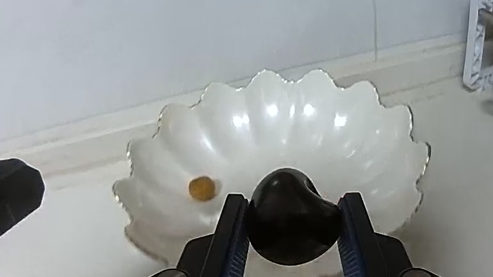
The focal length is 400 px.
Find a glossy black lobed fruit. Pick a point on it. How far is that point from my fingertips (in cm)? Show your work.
Where the fingertips would meet: at (296, 207), depth ≈ 12.9 cm
Glossy black lobed fruit: at (291, 226), depth ≈ 10.8 cm
Ahead = object depth - fingertip depth = 10.8 - 12.9 = -2.1 cm
Right of the fingertips ≈ -0.2 cm
Down from the fingertips ≈ 0.0 cm
Distance = √(ahead² + right² + down²) = √((-2.1)² + (-0.2)² + 0.0²) = 2.1 cm
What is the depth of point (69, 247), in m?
0.352
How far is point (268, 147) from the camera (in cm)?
44.5
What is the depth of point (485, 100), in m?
0.490
